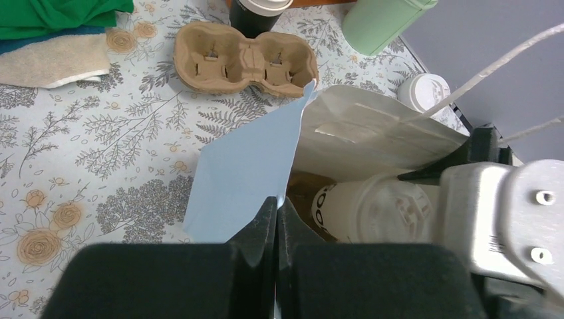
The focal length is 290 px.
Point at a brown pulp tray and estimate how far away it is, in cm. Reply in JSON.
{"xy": [224, 61], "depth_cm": 44.7}
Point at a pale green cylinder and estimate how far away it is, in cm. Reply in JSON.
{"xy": [378, 19], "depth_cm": 50.5}
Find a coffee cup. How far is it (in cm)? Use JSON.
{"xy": [253, 13], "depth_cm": 40.3}
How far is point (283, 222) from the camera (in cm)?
10.3
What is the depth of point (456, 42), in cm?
63.5
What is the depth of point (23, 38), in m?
0.330
